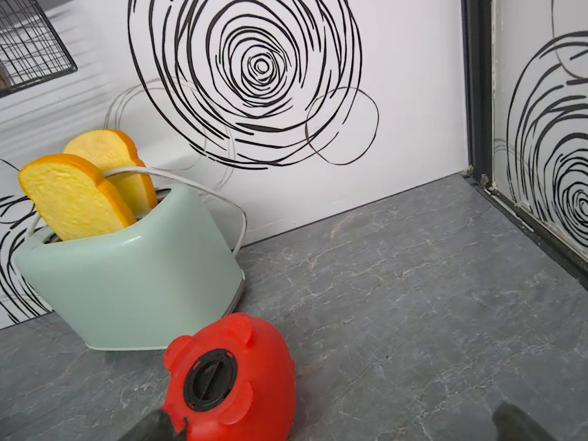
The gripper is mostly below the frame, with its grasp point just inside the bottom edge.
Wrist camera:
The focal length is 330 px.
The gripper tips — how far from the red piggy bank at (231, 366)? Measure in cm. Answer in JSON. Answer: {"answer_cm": 18.0}
